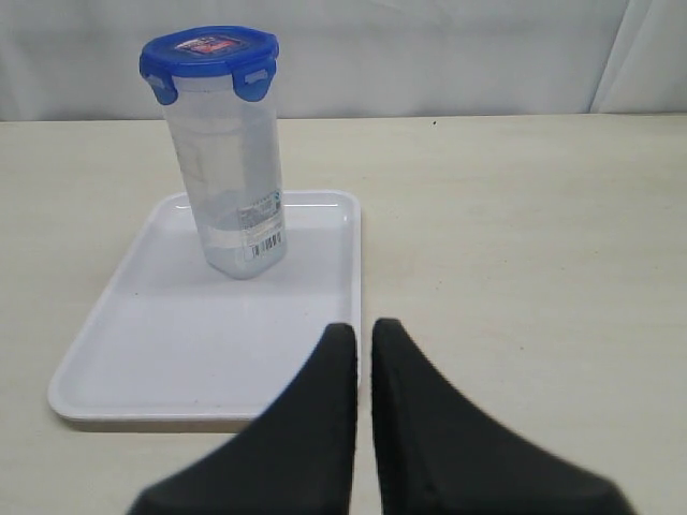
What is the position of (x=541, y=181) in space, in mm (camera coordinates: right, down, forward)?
(211, -58, 564)

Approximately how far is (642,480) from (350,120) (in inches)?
20.81

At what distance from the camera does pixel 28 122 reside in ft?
2.34

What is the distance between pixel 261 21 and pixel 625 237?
47.3cm

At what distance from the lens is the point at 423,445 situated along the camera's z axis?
0.07m

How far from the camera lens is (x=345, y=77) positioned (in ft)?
2.27

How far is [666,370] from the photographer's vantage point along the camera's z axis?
0.35 m

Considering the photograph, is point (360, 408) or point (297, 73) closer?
point (360, 408)

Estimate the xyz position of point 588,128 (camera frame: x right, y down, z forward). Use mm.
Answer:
(311, -137, 675)

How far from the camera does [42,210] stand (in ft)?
1.73

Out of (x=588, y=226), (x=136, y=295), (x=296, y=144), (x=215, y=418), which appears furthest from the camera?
(x=296, y=144)

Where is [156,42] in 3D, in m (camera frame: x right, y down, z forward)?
(-0.122, -0.127, 0.350)

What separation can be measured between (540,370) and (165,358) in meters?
0.25

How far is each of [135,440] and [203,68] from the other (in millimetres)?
224

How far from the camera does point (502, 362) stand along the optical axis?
0.36m

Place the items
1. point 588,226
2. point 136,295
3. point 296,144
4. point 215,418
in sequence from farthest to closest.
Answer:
point 296,144, point 588,226, point 136,295, point 215,418

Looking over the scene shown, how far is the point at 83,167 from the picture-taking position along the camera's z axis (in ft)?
1.97

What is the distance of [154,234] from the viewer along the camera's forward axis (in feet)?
1.60

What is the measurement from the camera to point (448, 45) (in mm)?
661

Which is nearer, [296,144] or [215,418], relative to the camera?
[215,418]

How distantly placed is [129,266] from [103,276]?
0.074ft

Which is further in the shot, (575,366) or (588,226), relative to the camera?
(588,226)
